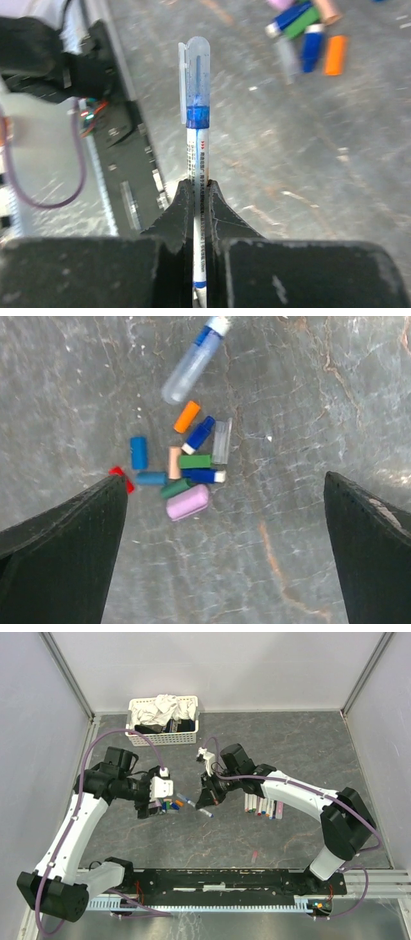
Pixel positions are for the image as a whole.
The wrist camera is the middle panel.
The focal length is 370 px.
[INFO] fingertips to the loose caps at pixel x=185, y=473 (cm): 20
